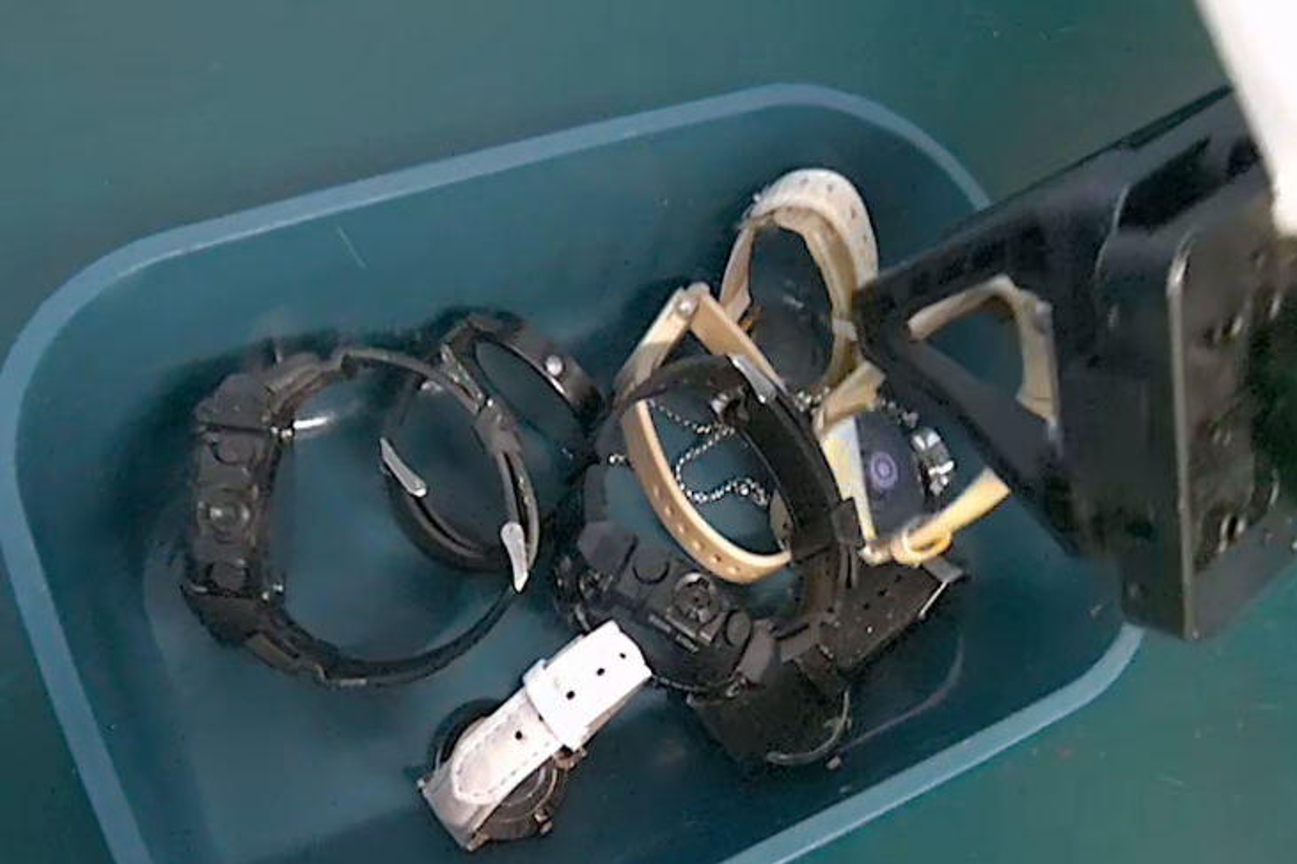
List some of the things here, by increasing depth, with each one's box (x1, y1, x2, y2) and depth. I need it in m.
1. white wristwatch: [422, 623, 649, 850], 0.245 m
2. black wristwatch: [181, 346, 539, 687], 0.249 m
3. black wristwatch: [380, 310, 601, 573], 0.292 m
4. black wristwatch: [557, 355, 965, 768], 0.300 m

